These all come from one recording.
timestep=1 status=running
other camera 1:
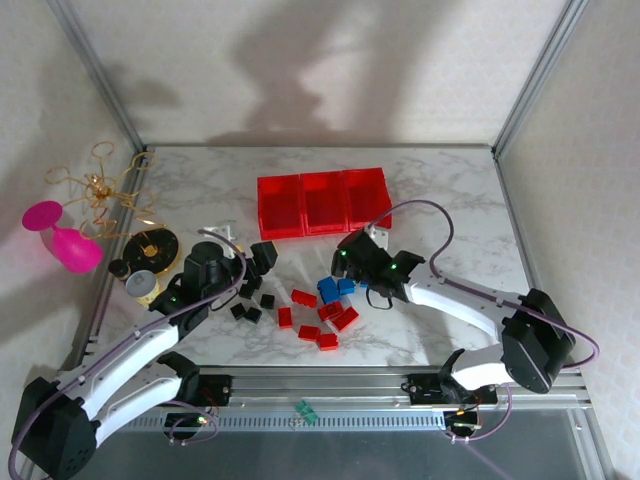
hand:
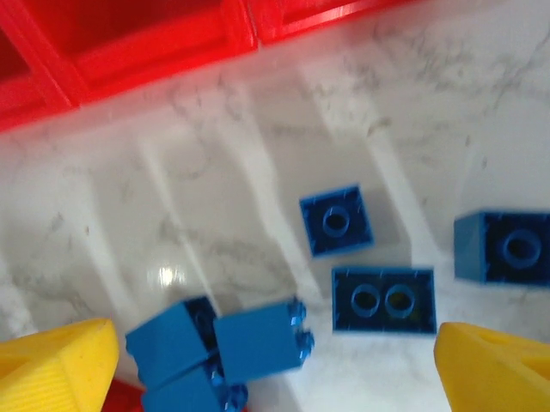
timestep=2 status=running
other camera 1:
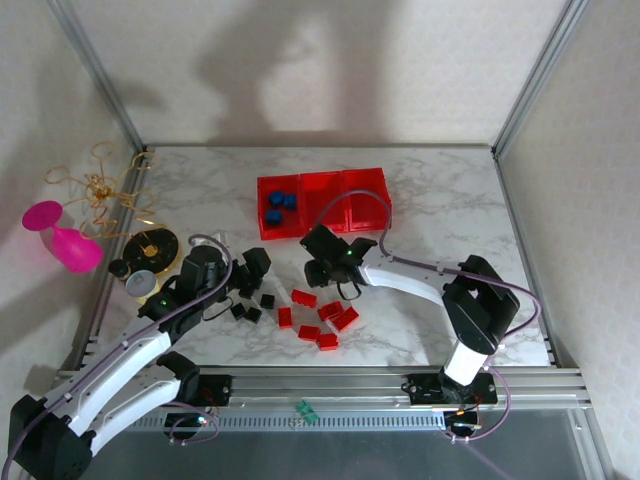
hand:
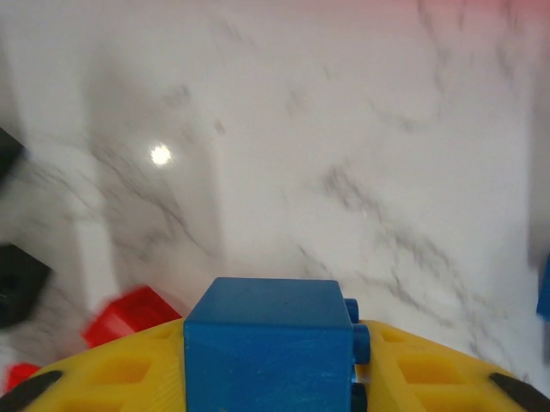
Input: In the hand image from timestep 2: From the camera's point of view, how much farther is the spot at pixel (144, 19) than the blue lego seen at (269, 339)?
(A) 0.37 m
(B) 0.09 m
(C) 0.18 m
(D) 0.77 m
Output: B
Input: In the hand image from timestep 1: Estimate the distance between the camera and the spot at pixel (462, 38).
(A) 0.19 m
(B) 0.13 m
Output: A
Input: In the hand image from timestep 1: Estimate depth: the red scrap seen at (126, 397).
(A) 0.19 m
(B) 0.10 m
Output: A
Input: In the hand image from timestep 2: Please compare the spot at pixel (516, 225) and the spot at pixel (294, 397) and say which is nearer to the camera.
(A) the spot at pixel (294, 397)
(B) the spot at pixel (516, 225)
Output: A
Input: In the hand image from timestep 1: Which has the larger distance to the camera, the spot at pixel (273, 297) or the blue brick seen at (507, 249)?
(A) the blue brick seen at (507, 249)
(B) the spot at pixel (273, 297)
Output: B
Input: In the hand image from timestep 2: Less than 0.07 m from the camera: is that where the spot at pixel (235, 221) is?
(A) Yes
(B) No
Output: B
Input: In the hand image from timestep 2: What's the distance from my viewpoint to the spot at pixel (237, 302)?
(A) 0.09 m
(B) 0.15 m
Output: A
